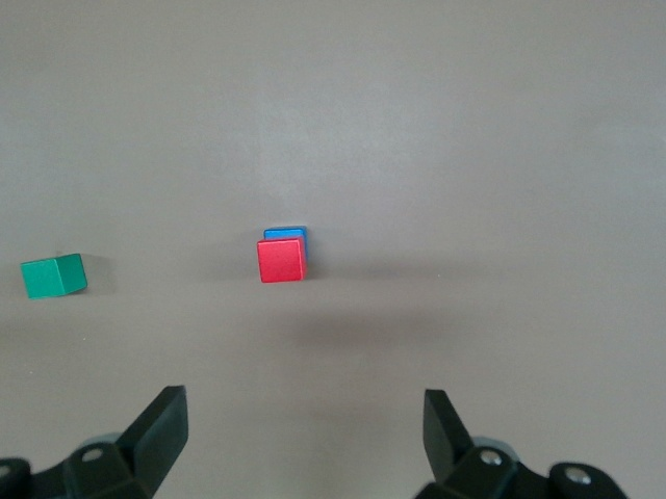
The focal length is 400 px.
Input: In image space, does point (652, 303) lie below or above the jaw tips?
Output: above
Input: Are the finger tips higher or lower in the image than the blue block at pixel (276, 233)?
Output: lower
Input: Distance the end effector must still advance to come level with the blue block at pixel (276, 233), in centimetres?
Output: 35.1
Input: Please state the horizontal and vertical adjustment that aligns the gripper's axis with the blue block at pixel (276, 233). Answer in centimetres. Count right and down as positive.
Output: (-6.1, -4.2)
